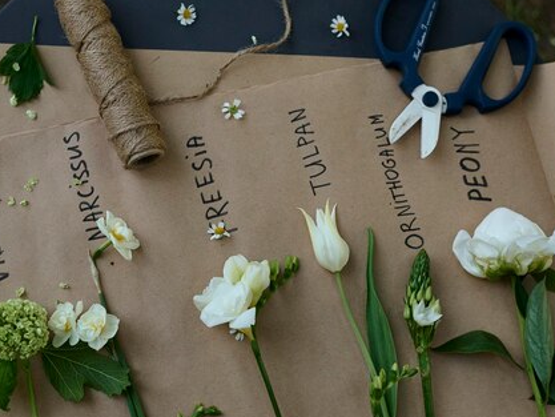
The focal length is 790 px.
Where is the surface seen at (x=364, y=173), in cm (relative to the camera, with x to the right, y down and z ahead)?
(9, -4, 82)

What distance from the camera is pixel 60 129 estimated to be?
788mm

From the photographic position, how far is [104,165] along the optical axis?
2.59ft

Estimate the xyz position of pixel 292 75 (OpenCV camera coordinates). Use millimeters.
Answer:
(15, -140, 828)

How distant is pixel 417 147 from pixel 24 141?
40cm

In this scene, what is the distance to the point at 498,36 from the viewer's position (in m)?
0.84

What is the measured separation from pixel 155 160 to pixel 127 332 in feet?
0.57

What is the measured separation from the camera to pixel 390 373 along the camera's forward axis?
2.33ft

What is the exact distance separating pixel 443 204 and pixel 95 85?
373 millimetres

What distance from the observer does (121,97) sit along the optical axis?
0.76m

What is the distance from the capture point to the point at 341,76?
0.83m

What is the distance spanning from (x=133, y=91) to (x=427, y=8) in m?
0.32

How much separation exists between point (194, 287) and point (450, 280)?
0.26 meters

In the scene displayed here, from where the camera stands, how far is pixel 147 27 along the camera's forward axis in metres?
0.82

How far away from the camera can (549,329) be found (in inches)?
30.3

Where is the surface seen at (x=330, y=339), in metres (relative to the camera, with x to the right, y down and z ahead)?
(0.05, 0.13, 0.78)

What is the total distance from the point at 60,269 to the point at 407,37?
1.42ft

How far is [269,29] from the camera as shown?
2.72ft
